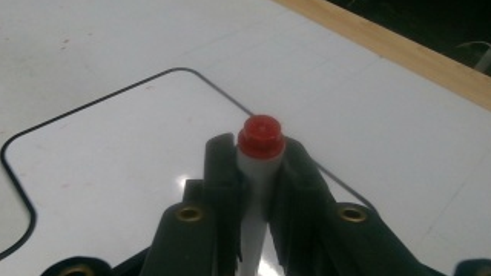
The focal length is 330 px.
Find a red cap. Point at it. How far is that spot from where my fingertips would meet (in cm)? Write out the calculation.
Where the fingertips would meet: pixel (249, 172), depth ≈ 11.2 cm
Red cap: pixel (261, 141), depth ≈ 8.2 cm
Forward = object depth − fingertip depth = 8.2 − 11.2 = -3.0 cm
Right of the fingertips ≈ 0.1 cm
Down from the fingertips ≈ -0.9 cm
Straight-line distance = √(forward² + right² + down²) = √((-3.0)² + 0.1² + (-0.9)²) = 3.1 cm
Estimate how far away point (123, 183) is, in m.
0.207
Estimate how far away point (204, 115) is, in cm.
25.3
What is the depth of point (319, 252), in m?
0.075
